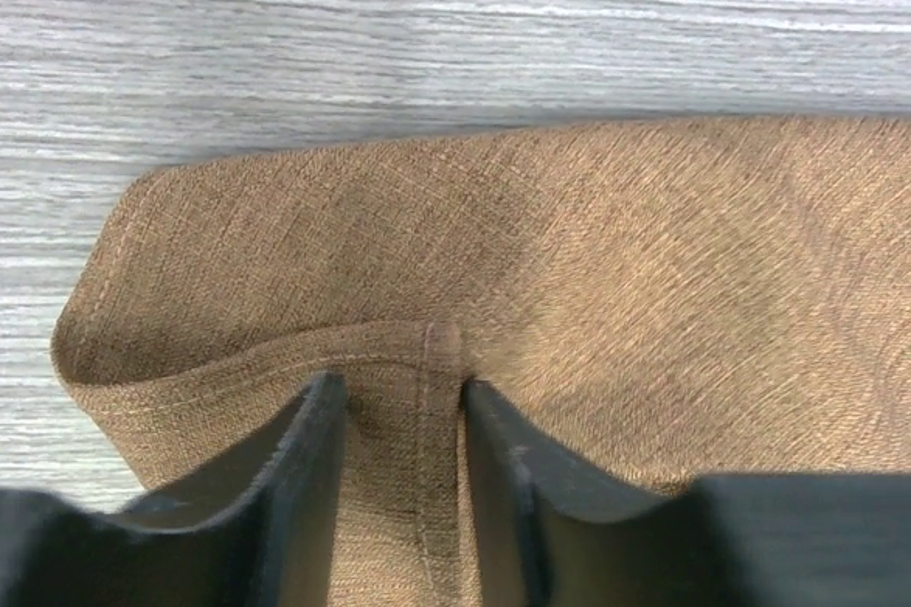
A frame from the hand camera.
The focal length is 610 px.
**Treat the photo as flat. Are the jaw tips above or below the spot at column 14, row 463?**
In the photo, the jaw tips are above the spot at column 14, row 463.

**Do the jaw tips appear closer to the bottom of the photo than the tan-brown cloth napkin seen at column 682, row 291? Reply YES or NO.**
YES.

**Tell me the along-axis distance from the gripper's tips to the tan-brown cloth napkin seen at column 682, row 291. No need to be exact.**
Roughly 0.04 m ahead of the tips.

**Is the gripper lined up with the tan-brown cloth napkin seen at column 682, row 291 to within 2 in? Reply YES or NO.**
NO

